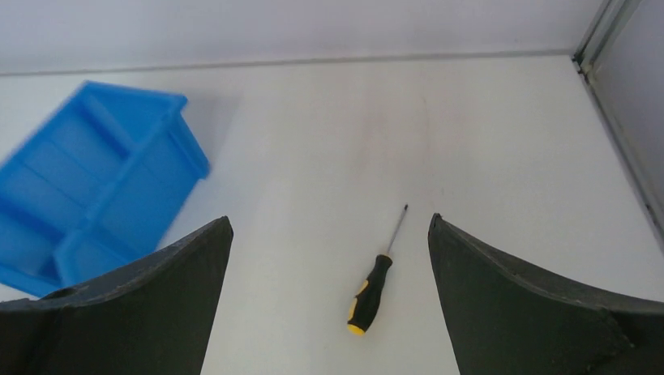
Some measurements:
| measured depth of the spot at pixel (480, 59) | 0.543 metres |
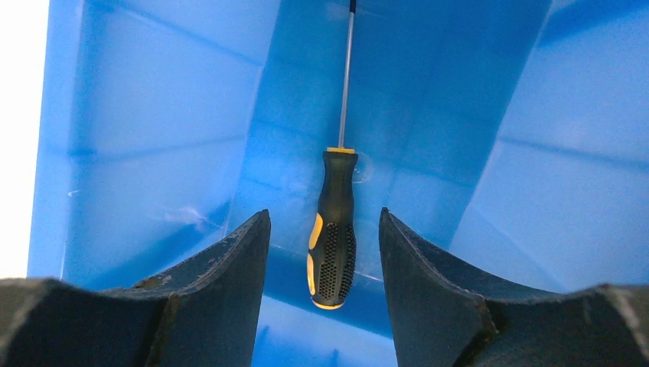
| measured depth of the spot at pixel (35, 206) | 0.080 metres |
